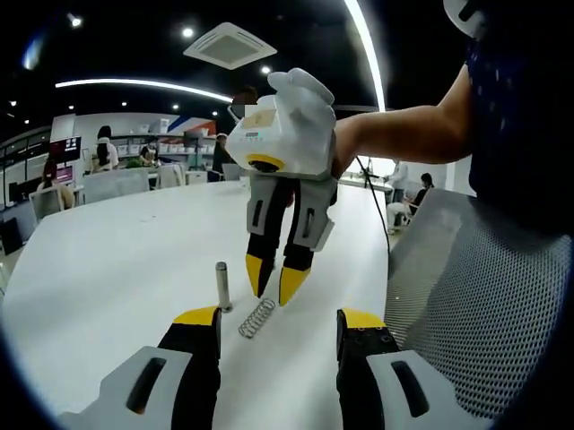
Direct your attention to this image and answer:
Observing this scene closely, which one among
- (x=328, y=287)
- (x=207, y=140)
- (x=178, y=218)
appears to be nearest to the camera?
(x=328, y=287)

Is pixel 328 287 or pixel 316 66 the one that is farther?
pixel 316 66

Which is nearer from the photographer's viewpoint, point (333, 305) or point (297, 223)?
point (297, 223)

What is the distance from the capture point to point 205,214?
533 millimetres

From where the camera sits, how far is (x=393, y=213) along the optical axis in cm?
298.2

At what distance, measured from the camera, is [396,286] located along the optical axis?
265 mm

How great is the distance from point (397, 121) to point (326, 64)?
349.3cm

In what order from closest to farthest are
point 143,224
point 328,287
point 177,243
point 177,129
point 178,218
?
point 328,287 < point 177,243 < point 143,224 < point 178,218 < point 177,129

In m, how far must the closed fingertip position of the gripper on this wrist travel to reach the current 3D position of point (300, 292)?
0.12

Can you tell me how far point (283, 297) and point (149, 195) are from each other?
3.072 feet

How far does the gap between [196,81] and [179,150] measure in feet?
5.73

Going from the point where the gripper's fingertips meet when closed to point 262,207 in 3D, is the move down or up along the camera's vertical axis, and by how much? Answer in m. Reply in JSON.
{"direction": "up", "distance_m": 0.072}

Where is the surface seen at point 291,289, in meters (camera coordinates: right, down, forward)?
(0.006, 0.062, 0.166)

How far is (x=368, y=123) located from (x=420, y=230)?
22.0cm

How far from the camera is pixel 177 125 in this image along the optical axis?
3732 millimetres

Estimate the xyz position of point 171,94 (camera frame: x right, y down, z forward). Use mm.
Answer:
(-2734, -3092, 3210)

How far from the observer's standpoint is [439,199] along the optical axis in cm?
25.2

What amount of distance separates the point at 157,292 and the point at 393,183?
3.98 m

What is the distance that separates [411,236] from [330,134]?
0.952 ft

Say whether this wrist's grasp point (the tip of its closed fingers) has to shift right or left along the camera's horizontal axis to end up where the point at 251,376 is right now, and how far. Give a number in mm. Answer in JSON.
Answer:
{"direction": "left", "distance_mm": 30}

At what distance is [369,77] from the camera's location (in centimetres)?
248.3

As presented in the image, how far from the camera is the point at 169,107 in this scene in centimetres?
334.6

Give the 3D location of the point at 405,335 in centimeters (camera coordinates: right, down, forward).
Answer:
(15.0, 14.1, 16.7)

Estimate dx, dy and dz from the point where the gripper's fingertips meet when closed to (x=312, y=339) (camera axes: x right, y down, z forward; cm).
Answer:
(2.4, 5.7, 4.4)

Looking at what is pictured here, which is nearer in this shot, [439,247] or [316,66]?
[439,247]

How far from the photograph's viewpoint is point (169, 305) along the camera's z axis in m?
0.17

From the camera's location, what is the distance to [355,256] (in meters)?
0.34
